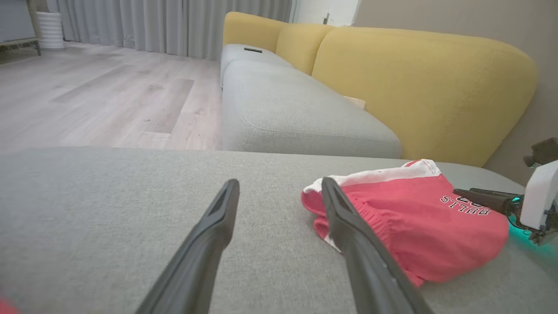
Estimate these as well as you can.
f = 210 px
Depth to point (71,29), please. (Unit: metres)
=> 2.68 meters
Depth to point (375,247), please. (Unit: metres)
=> 0.07 meters
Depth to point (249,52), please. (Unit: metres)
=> 1.69 meters
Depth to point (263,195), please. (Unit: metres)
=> 0.26 meters
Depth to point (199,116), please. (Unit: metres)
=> 1.38 meters
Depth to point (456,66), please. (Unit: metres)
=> 0.60 meters
